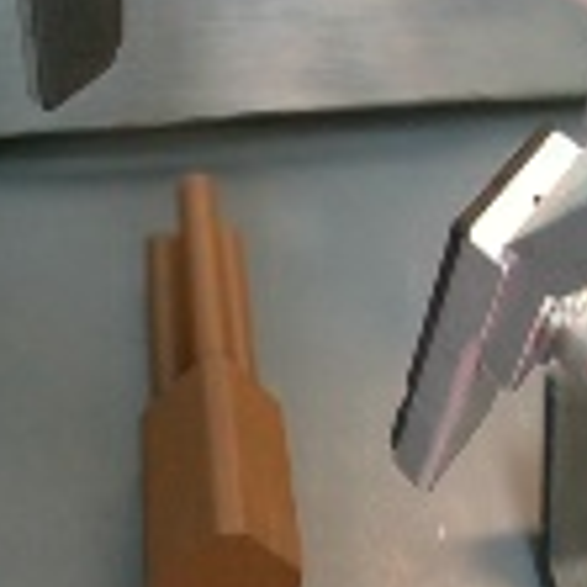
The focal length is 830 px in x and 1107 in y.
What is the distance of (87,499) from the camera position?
23.1 cm

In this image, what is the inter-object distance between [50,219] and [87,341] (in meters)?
0.045

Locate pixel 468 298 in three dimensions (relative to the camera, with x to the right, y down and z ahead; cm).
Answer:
(2.2, 0.1, 11.2)

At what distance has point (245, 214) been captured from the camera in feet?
0.990

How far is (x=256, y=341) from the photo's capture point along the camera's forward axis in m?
0.272

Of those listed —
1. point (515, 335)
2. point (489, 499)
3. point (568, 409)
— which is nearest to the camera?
point (515, 335)

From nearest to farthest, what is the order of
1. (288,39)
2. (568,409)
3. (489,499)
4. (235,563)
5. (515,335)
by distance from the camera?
(515,335)
(235,563)
(568,409)
(489,499)
(288,39)

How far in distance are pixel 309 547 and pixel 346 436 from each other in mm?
33

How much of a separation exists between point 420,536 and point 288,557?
0.054 metres

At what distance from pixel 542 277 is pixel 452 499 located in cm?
15.2

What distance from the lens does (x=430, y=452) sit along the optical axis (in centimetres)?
12.9

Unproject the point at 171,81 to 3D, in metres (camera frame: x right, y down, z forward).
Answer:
(-0.045, -0.058, 0.306)

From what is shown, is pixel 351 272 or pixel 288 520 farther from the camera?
pixel 351 272

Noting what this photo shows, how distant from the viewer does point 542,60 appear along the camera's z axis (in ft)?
1.119

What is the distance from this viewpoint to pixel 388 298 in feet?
0.947

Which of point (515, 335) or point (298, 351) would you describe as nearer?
point (515, 335)

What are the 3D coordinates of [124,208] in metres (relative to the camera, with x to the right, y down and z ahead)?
(-0.061, -0.023, 0.295)

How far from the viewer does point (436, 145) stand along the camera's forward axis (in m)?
0.335

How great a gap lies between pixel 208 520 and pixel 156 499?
0.021 m

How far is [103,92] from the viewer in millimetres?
301

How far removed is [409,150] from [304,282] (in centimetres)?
7.1

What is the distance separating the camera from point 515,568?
0.788 ft

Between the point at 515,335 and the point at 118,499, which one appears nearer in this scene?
the point at 515,335
